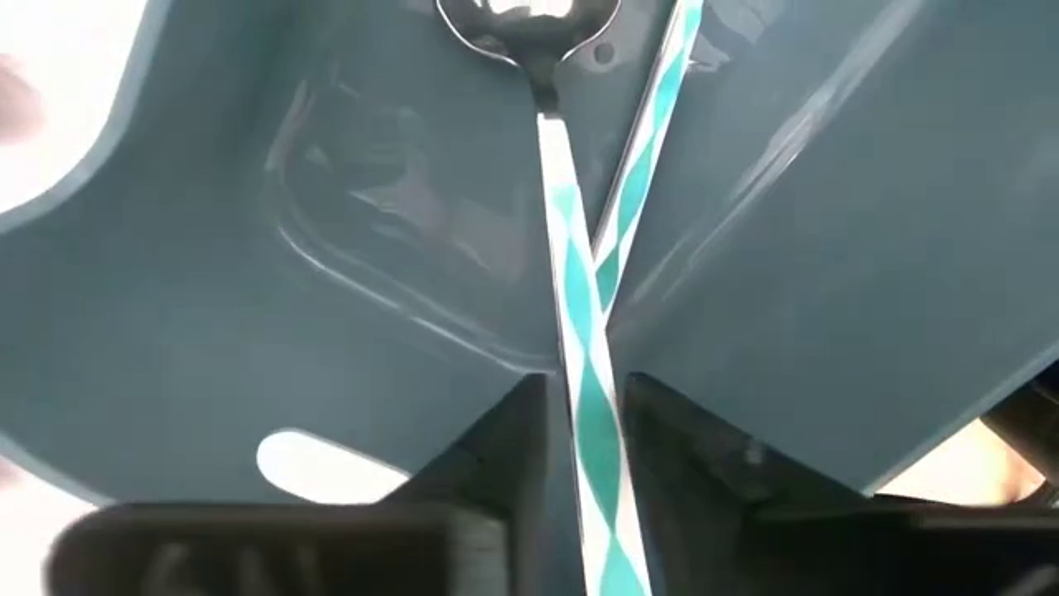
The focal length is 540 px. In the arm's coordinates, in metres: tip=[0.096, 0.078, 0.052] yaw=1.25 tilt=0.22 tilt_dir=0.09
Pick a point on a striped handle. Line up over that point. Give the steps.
Striped handle: at (626, 199)
Where the gripper would land: (582, 392)
Offset right in the image ≈ 0.020 m
Offset up in the image ≈ 0.020 m
Image right, in the arm's axes = (cos(yaw), sin(yaw)) = (cos(1.25), sin(1.25)) = (0.315, 0.949)
Image up, in the arm's axes = (-sin(yaw), cos(yaw)) = (-0.949, 0.315)
Move = offset right × image right + offset up × image up = 0.020 × (0.315, 0.949) + 0.020 × (-0.949, 0.315) = (-0.013, 0.025) m
Target = tip + move = (0.096, 0.078) + (-0.013, 0.025) = (0.083, 0.103) m
Length of the move = √((-0.013)² + 0.025²) = 0.028 m
Lined up to begin with (within 0.02 m)? 0.028 ≥ 0.02, so no
